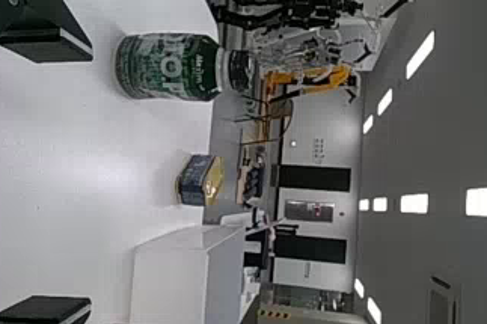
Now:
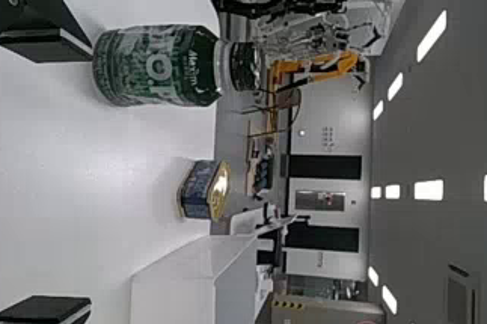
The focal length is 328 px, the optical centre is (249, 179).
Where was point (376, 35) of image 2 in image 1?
[367, 51]
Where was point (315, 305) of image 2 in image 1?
[301, 315]
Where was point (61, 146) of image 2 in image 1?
[88, 127]
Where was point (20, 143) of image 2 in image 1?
[61, 120]
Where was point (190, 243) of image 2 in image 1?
[185, 229]
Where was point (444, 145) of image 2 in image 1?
[429, 160]
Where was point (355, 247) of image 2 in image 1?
[342, 259]
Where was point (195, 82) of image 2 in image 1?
[200, 80]
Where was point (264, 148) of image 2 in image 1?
[255, 156]
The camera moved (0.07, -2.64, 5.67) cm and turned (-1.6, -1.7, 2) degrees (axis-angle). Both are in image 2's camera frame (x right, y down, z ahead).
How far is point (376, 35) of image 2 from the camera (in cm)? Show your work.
Same point in image 1: (367, 51)
Lens distortion: small
With the camera's turn undone = (367, 51) rotated by (1.6, 1.7, -2) degrees = (375, 35)
Parallax in x = 375 - 376 = -1 px, too small to triangulate
Depth by eye ≈ 381.9 cm
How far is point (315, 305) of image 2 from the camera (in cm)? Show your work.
Same point in image 1: (301, 315)
Lens distortion: small
With the camera's turn undone = (301, 315) rotated by (1.6, 1.7, -2) degrees = (315, 303)
Parallax in y = 303 - 305 = -2 px, too small to triangulate
Depth by eye ≈ 822.8 cm
